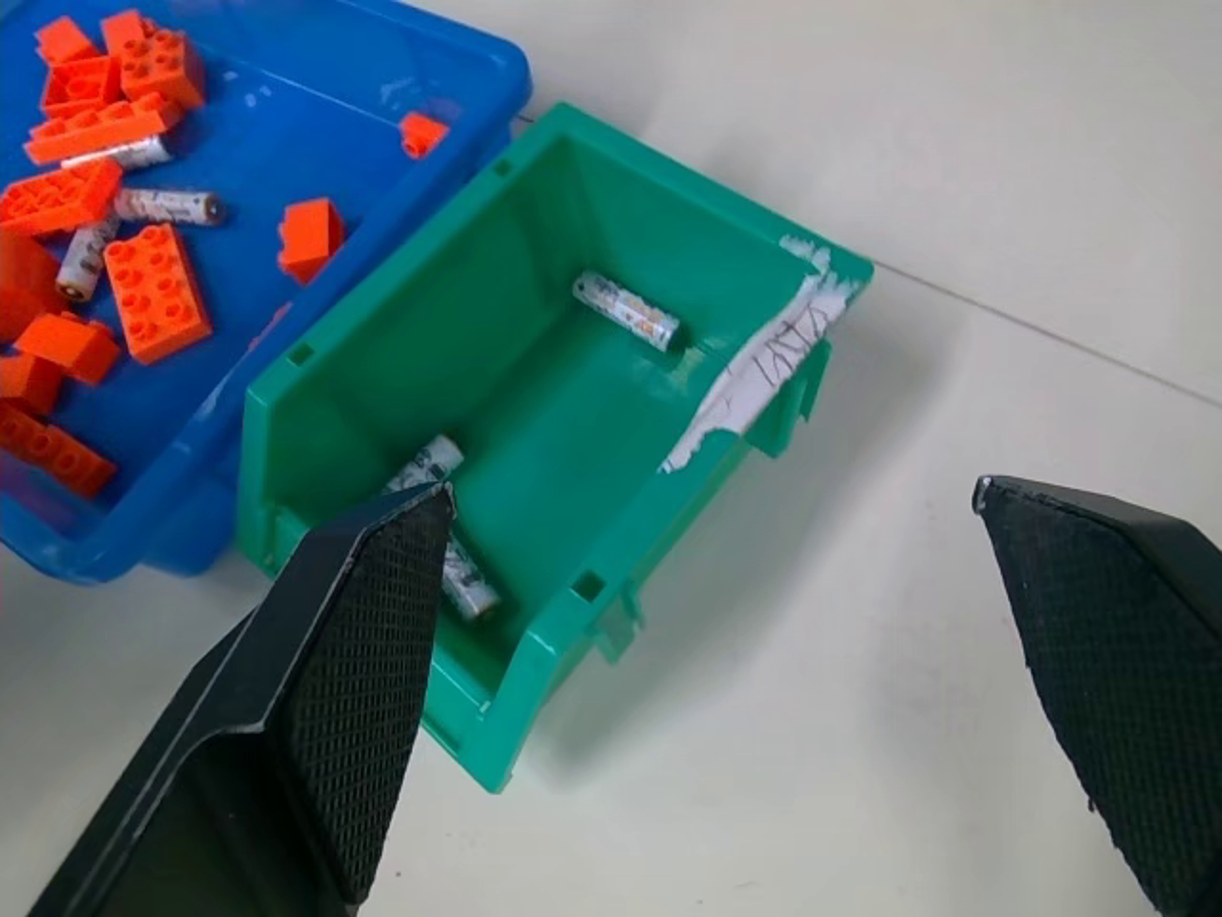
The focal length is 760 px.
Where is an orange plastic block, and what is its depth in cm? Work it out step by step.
Pixel: (163, 316)
Opposite edges: (118, 305), (194, 279)
Apparent size = sqrt((194 - 118)^2 + (305 - 279)^2) = 80 px
Physical size: about 3.1 cm
Distance from the camera = focal length * physical size / apparent size = 760 * 3.1 / 80 = 29.4 cm
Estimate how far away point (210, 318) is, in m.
0.311
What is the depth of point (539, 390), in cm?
29.2
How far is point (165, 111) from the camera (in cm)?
35.1
